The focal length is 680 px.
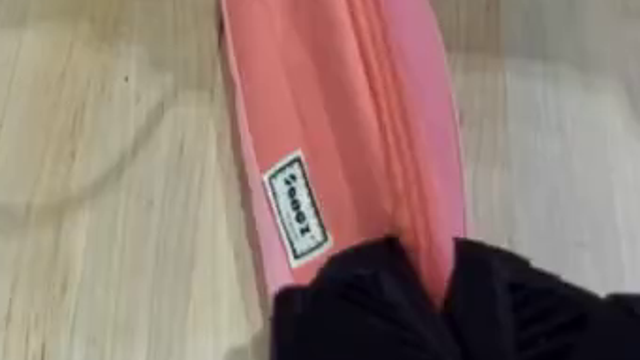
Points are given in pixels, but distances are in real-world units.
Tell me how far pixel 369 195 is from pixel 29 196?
16.1 cm

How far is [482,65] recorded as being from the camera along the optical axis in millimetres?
338

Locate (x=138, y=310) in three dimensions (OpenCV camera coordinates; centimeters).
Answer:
(-7.4, 5.2, 27.0)

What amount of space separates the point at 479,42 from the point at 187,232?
0.555 ft

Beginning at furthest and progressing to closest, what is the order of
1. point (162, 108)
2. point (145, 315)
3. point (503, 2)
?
point (503, 2) → point (162, 108) → point (145, 315)

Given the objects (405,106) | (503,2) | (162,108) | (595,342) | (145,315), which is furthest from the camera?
(503,2)

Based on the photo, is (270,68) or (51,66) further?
(51,66)

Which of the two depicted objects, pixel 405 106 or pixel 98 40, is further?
pixel 98 40

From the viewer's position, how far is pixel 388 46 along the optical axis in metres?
0.201

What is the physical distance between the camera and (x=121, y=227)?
0.282 metres

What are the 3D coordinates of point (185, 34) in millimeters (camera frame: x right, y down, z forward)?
(-64, -69, 323)

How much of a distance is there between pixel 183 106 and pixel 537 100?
165mm

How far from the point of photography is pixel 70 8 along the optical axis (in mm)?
321

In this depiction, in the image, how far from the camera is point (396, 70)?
0.198 metres

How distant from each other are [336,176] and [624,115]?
7.42 inches

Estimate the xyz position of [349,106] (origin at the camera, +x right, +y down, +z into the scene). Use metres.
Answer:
(0.008, -0.022, 0.207)

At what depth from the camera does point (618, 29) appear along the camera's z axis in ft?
1.170

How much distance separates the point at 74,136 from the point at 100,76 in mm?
32

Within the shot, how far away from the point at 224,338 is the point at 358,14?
13.8 centimetres

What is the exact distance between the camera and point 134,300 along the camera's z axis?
10.68 inches

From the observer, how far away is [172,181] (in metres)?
0.293

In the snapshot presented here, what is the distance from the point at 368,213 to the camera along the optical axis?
7.86 inches

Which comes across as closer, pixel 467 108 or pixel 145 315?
pixel 145 315
